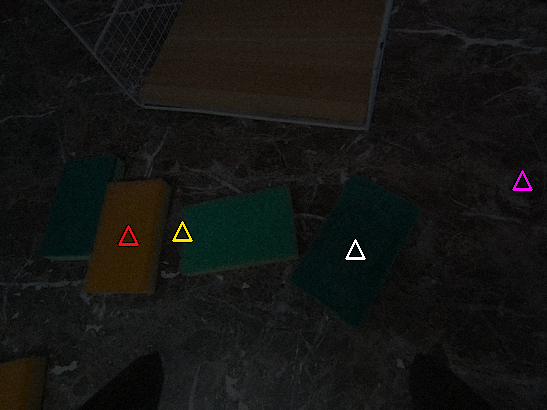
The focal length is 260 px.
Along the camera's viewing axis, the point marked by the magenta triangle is 23.8 centimetres out.
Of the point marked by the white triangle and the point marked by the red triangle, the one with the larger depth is the point marked by the red triangle.
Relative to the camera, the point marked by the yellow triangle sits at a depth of 27.5 centimetres.
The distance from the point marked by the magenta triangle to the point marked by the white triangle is 16.9 centimetres.
